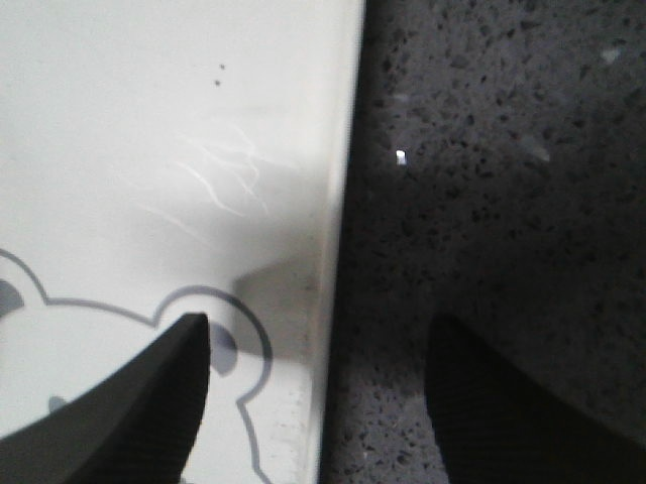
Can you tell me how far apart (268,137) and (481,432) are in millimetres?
80

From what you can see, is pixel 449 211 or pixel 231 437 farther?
pixel 231 437

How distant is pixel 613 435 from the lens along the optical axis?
0.07m

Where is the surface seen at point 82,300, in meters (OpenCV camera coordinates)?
(-0.073, 0.022, 0.152)

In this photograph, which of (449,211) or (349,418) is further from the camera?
(349,418)

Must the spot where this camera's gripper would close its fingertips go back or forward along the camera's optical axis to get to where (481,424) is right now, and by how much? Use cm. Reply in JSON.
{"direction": "back", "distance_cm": 3.3}

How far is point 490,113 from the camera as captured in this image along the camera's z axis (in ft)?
0.34

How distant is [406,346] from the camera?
12.4 cm

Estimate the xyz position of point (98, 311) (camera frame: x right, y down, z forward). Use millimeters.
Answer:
(-68, 25, 151)

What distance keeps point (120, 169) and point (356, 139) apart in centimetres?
6.7

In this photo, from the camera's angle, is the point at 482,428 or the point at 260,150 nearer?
the point at 482,428

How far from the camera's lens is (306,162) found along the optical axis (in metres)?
0.12

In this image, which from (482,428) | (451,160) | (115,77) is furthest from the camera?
(115,77)

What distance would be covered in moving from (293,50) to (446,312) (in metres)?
0.07

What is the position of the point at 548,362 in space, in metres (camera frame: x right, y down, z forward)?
(0.051, 0.031, 0.115)

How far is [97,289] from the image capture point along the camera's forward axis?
0.490 ft

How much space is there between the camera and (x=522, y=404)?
0.08 metres

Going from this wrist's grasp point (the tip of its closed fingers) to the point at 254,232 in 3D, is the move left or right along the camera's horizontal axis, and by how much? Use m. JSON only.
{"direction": "left", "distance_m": 0.018}

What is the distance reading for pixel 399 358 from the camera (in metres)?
0.12

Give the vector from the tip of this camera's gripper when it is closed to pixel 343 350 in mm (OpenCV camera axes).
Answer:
(5, 2, 8)

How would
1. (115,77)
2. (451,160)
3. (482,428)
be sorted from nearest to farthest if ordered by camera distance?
(482,428)
(451,160)
(115,77)

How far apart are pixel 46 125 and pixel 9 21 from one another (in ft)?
0.09

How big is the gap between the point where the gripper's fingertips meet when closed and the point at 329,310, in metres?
0.01

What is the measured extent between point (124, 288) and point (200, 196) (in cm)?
3.9

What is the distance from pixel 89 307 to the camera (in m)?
0.15

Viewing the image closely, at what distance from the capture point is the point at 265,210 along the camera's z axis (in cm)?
12.9
